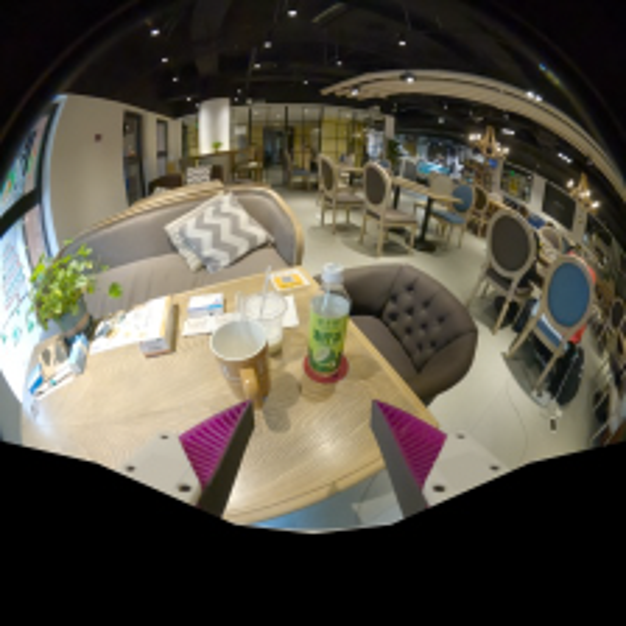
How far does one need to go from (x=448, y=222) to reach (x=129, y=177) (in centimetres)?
488.7

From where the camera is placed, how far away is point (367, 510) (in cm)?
72.1

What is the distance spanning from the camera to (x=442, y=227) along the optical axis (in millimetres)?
3206

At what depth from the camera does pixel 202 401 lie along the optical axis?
39.6cm

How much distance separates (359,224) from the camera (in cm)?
339.0

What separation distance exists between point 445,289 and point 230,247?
1.053m

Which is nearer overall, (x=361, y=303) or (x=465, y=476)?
(x=465, y=476)

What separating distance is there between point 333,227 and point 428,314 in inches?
97.07

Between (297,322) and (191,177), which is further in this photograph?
(191,177)

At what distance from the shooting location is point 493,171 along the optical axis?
4018 millimetres

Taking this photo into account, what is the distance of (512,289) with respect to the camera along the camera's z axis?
1.445 metres

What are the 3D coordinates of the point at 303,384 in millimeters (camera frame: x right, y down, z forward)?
(-21, 136, 445)

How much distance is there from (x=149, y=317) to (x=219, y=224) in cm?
87.2

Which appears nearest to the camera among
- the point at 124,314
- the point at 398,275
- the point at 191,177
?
the point at 124,314

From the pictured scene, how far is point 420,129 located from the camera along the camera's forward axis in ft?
15.900

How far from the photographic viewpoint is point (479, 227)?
12.184 ft

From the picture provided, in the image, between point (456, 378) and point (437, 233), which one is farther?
point (437, 233)

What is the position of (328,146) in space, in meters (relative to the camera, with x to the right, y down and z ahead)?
(0.360, -4.298, 5.296)

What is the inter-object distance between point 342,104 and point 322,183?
3779 mm

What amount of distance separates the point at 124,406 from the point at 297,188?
6.033 m

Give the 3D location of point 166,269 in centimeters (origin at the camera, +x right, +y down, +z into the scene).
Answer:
(-83.5, -23.7, 117.9)

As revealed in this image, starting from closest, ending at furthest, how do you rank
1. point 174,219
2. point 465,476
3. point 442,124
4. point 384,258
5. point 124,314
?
point 465,476, point 124,314, point 174,219, point 384,258, point 442,124

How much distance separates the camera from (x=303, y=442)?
0.352m
